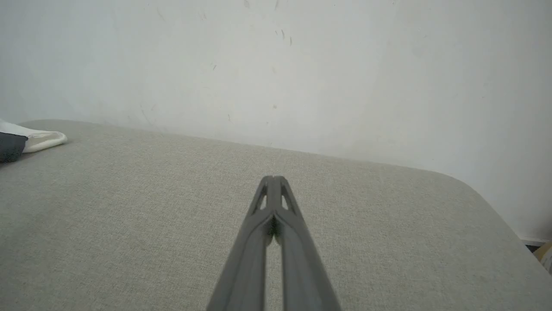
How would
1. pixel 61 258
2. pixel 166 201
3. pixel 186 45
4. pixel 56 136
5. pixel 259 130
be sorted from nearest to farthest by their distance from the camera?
1. pixel 61 258
2. pixel 166 201
3. pixel 56 136
4. pixel 186 45
5. pixel 259 130

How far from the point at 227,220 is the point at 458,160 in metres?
0.600

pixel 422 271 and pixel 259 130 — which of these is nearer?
pixel 422 271

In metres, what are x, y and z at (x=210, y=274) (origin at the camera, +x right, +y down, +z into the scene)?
(-0.064, 0.119, 0.211)

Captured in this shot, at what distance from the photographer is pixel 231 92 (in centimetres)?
53.7

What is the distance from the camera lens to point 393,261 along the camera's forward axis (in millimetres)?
244

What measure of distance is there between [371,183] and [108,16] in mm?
684

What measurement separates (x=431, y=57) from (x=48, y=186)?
0.697 m

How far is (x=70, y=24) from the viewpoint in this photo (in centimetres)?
50.3

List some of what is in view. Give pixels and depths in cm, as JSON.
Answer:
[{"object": "garment", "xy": [38, 139], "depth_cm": 37.1}]

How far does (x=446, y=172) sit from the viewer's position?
1.835ft

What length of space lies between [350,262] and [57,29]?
32.88 inches

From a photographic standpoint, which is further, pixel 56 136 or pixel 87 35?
pixel 87 35

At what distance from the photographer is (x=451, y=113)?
1.554 feet

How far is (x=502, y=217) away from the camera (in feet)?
2.000

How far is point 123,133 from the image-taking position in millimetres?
461

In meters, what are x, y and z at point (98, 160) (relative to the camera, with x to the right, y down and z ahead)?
(-0.297, 0.008, 0.352)

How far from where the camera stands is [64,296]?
184mm
